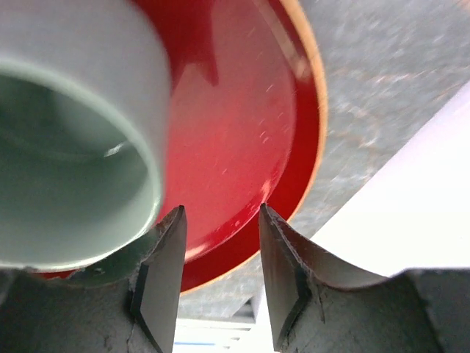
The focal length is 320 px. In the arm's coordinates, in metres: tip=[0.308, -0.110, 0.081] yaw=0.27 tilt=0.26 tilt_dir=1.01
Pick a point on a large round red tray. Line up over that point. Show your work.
Large round red tray: at (239, 110)
Spot straight below the gripper: (201, 128)
Offset right in the image ≈ 0.025 m
Offset up in the image ≈ 0.011 m
Image right, in the arm's axes = (cos(yaw), sin(yaw)) = (cos(0.27), sin(0.27)) = (0.964, 0.267)
Image up, in the arm's axes = (-sin(yaw), cos(yaw)) = (-0.267, 0.964)
Move = offset right * image right + offset up * image up = 0.025 * (0.964, 0.267) + 0.011 * (-0.267, 0.964) = (0.021, 0.017) m
Goal = tip + move = (0.308, -0.110) + (0.021, 0.017) = (0.329, -0.093) m
Distance to move = sqrt(0.021^2 + 0.017^2) = 0.027 m
Already lined up (within 0.02 m)? 0.027 >= 0.02, so no
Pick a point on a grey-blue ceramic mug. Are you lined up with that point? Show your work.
Grey-blue ceramic mug: at (26, 147)
Spot straight below the gripper: (201, 128)
Offset right in the image ≈ -0.099 m
Offset up in the image ≈ 0.011 m, ignoring height (the point only appears below the landing spot because of the viewpoint)
Image right, in the arm's axes = (cos(yaw), sin(yaw)) = (cos(0.27), sin(0.27)) = (0.964, 0.267)
Image up, in the arm's axes = (-sin(yaw), cos(yaw)) = (-0.267, 0.964)
Move = offset right * image right + offset up * image up = -0.099 * (0.964, 0.267) + 0.011 * (-0.267, 0.964) = (-0.098, -0.016) m
Goal = tip + move = (0.308, -0.110) + (-0.098, -0.016) = (0.210, -0.126) m
Distance to move = sqrt((-0.098)^2 + (-0.016)^2) = 0.099 m
Lined up (within 0.02 m)? 0.099 >= 0.02, so no
